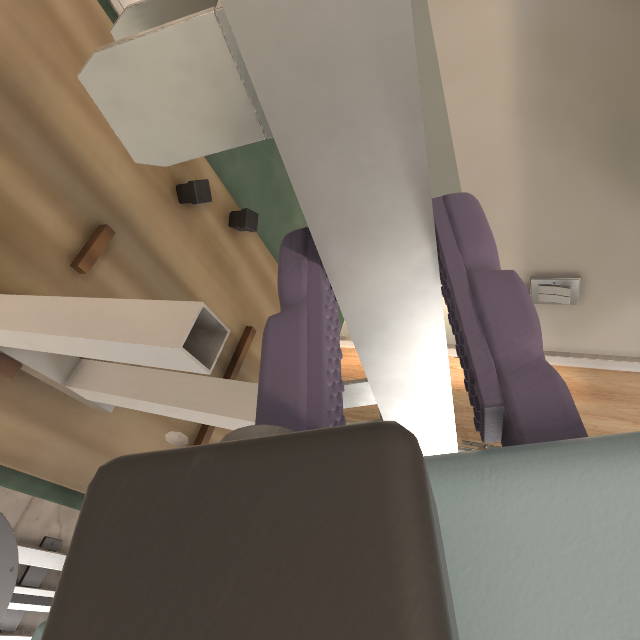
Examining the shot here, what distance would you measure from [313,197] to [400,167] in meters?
0.02

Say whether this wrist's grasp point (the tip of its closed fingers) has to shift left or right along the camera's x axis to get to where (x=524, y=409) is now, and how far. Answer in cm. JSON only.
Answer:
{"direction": "right", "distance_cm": 2.8}

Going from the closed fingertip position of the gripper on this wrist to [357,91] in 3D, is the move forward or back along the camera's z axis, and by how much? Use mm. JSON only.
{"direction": "back", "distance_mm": 46}

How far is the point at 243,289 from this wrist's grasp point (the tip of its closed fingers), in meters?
0.51

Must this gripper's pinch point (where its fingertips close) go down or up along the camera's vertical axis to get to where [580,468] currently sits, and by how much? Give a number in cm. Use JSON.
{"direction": "down", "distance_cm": 3.6}

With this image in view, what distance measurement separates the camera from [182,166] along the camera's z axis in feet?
1.68

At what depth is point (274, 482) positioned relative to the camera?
3.7 centimetres

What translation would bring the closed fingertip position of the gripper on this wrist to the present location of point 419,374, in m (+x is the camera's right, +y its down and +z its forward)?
(0.028, 0.036, 0.021)

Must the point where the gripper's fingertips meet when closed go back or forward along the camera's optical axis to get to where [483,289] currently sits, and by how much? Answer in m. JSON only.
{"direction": "back", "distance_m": 0.033}

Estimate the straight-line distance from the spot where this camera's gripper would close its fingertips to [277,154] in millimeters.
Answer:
628

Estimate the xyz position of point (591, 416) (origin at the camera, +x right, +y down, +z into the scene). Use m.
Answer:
(0.783, 0.278, 1.296)

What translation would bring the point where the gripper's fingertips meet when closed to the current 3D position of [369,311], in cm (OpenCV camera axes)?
(1.0, 1.7, -0.3)

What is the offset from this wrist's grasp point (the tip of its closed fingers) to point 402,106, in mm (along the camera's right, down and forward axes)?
(10, -15, -44)

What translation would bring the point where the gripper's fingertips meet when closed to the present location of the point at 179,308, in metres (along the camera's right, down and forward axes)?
(-0.069, 0.014, 0.094)

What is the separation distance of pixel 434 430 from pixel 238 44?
14.4cm

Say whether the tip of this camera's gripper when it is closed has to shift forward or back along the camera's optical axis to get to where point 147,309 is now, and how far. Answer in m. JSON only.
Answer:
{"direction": "forward", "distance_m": 0.103}

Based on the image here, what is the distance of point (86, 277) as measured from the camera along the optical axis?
0.41 meters

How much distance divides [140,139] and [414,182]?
5.0 centimetres

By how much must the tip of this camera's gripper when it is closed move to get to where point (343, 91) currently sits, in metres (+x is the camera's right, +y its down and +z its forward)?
(0.001, -0.017, -0.046)

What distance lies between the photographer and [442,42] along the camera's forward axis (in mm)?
570
